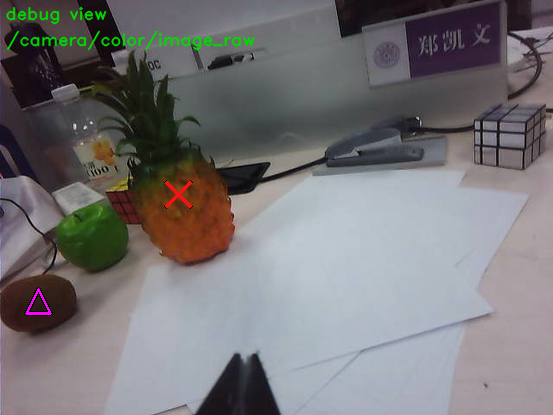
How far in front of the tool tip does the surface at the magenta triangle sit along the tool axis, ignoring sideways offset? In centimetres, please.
roughly 21.4 cm
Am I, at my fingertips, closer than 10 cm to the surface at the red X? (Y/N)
N
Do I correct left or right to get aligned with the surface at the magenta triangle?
left
